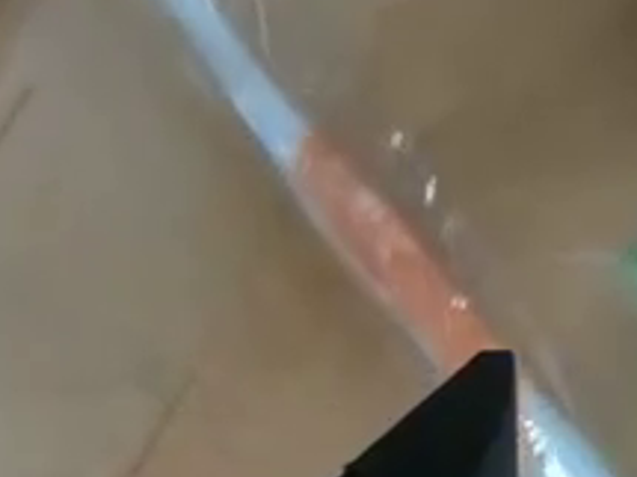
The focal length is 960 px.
the spot at (x=351, y=333) depth value (meters)	0.15
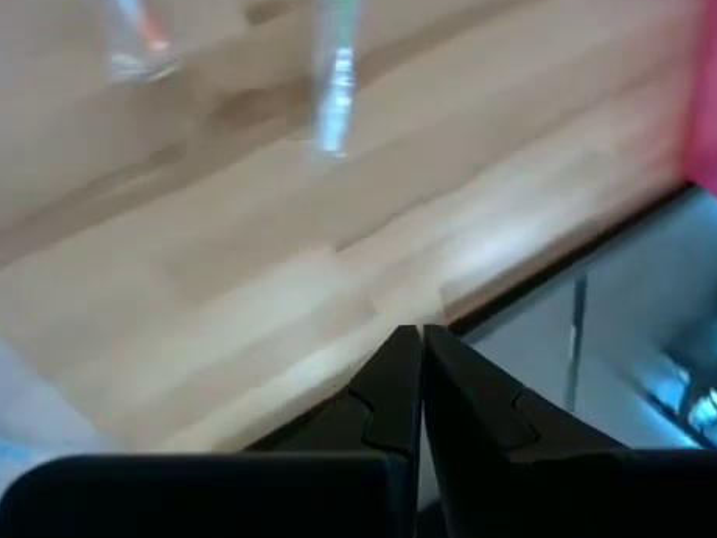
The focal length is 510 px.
the spot at (x=493, y=131) depth value (meters)	0.34
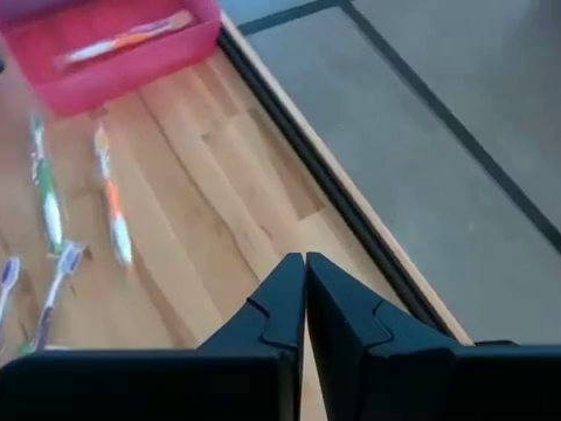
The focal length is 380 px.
the spot at (x=248, y=264) depth value (meters)	0.43
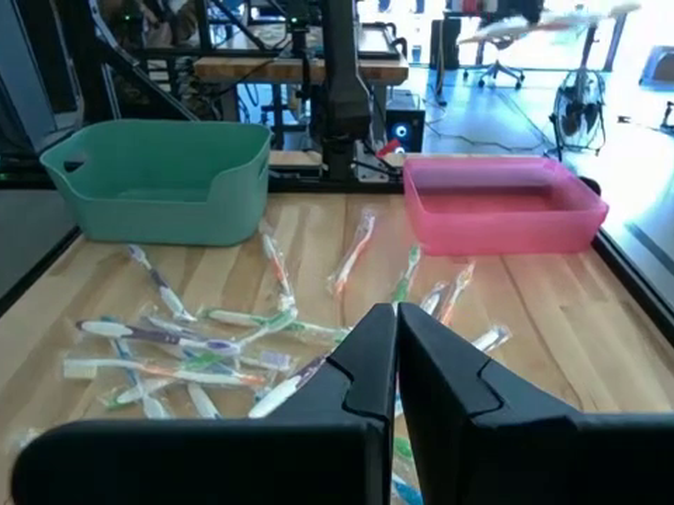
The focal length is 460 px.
the spot at (x=150, y=56) depth value (meters)	1.71
